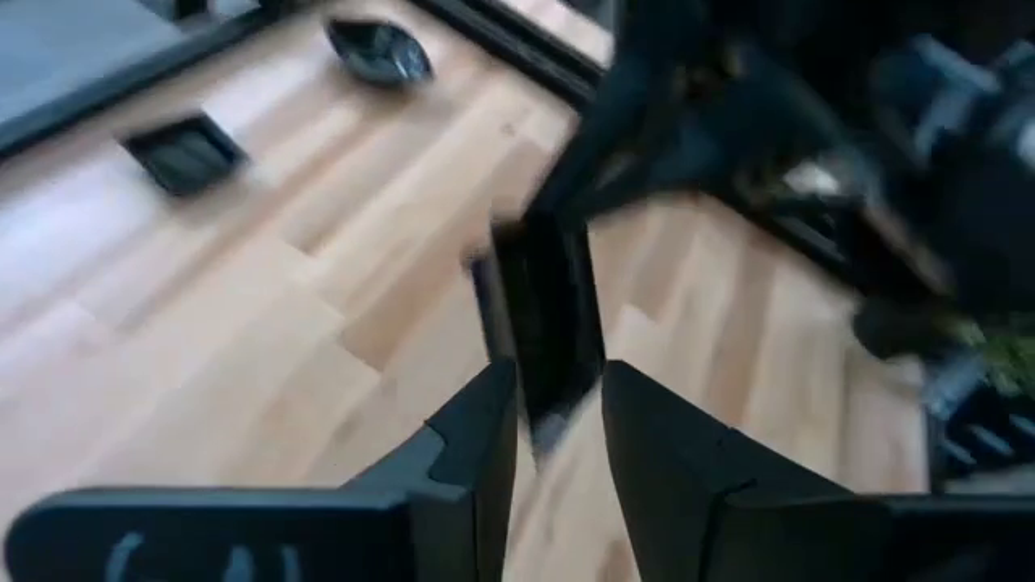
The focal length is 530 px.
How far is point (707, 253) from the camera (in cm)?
52.8
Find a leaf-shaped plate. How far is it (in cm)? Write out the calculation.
Location: (382, 55)
Edge pixels: (335, 51), (426, 55)
Size in the image = √((426 - 335)² + (55 - 51)²) = 91 px
Actual size ≈ 8.2 cm
Depth = focal length · actual size / size in the image = 530 · 8.2 / 91 = 47.8 cm
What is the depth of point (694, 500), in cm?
6.5
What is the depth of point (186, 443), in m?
0.292
